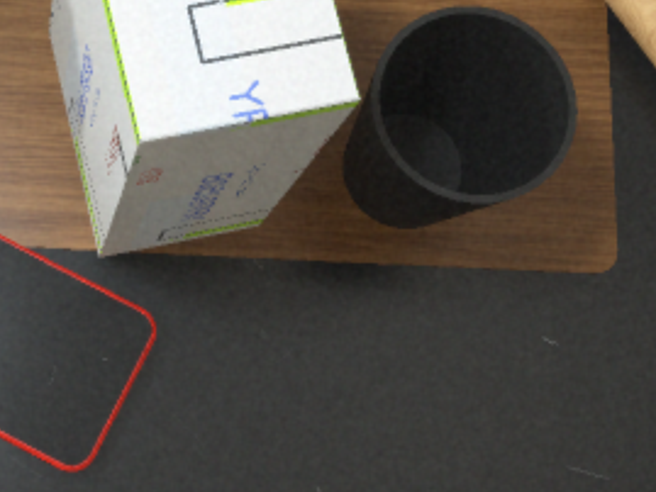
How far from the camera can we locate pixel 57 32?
55.7 centimetres

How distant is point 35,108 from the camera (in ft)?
1.90

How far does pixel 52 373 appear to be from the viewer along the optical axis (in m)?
0.55

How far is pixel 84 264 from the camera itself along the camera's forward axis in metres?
0.57
